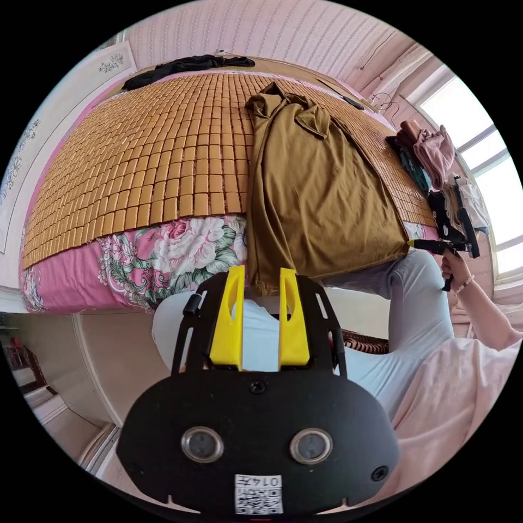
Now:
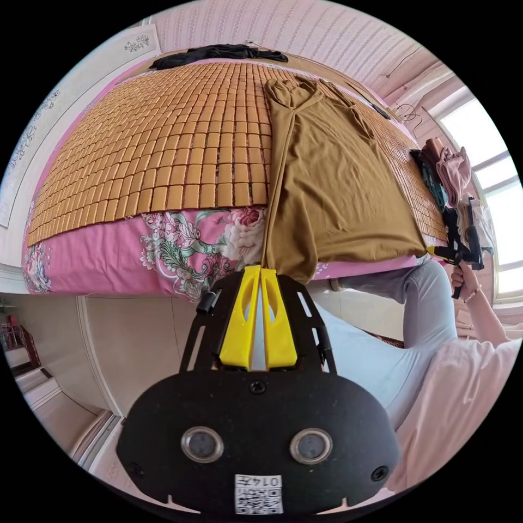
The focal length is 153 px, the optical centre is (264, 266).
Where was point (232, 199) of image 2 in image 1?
[162, 215]
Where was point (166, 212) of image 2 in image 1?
[115, 234]
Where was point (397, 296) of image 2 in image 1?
[382, 291]
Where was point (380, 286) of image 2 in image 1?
[363, 282]
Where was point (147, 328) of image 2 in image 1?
[136, 340]
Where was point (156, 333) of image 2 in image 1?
[144, 344]
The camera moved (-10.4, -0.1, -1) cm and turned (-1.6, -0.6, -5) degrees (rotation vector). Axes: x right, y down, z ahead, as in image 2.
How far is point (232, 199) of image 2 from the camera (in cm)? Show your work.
Same point in image 1: (162, 215)
Lens distortion: too large to triangulate
Depth: about 21.1 cm
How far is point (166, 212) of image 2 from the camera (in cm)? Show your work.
Same point in image 1: (115, 234)
Lens distortion: too large to triangulate
Depth: about 19.0 cm
